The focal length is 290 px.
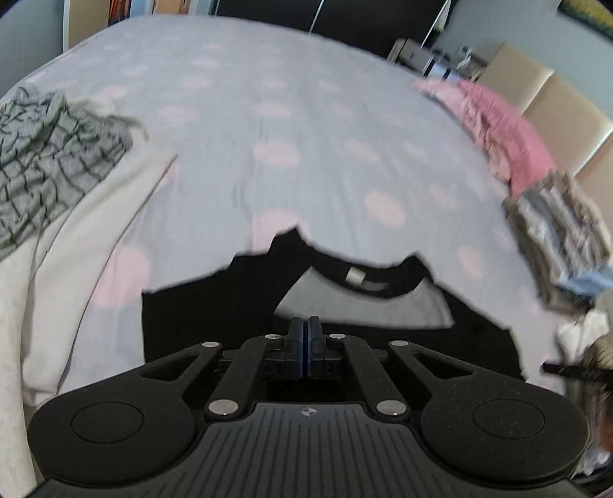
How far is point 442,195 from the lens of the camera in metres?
0.518

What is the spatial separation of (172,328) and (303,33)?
1305 millimetres

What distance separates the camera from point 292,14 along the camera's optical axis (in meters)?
1.485

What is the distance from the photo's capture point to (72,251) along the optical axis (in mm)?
204

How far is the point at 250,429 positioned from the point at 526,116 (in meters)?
1.642

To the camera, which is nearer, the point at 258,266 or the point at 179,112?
the point at 258,266

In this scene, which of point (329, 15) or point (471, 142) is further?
point (329, 15)

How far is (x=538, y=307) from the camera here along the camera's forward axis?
17.66 inches

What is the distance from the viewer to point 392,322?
298 mm

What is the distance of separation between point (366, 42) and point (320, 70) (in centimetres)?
152.1

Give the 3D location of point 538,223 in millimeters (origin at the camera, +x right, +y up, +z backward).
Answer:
(497, 69, -476)

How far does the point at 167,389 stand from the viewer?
0.203 feet

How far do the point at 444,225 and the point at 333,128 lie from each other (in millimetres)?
272

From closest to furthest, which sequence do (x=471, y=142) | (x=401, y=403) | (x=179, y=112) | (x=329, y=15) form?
(x=401, y=403)
(x=179, y=112)
(x=471, y=142)
(x=329, y=15)

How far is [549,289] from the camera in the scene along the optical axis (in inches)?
17.49

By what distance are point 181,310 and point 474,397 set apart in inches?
8.82

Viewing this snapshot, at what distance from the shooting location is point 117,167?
0.265 meters

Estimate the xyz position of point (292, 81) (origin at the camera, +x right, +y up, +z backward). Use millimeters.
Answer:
(-42, 418, -598)

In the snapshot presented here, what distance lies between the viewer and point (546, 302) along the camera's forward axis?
1.478 ft

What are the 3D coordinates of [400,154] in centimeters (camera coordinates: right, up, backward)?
(18.8, 21.0, -55.2)

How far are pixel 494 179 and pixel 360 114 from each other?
0.464 metres

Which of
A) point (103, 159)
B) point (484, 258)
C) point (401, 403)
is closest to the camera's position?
point (401, 403)

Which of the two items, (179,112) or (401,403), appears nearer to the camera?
(401,403)
